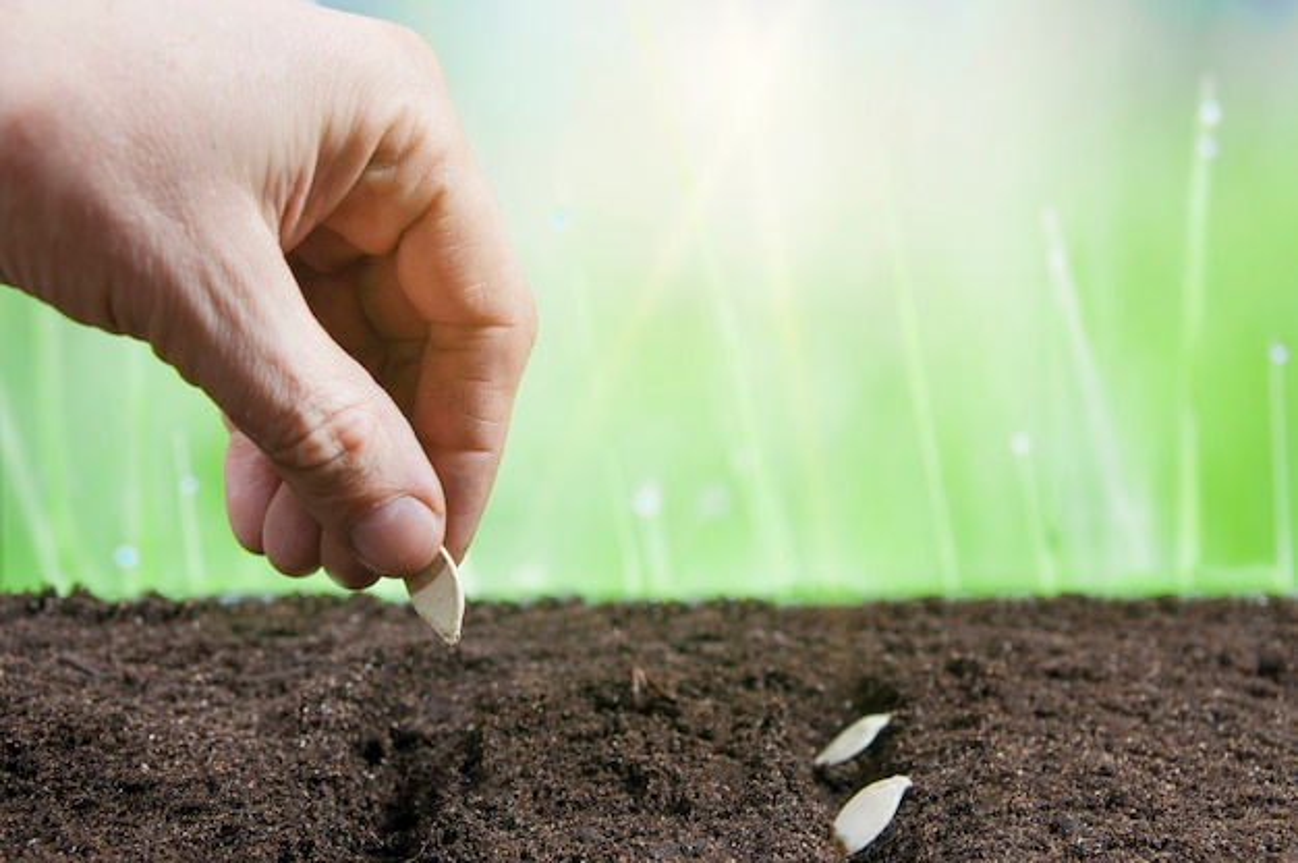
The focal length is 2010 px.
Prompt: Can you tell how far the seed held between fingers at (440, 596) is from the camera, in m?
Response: Around 0.385m

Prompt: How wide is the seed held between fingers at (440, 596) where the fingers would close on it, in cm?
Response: Around 1.0cm

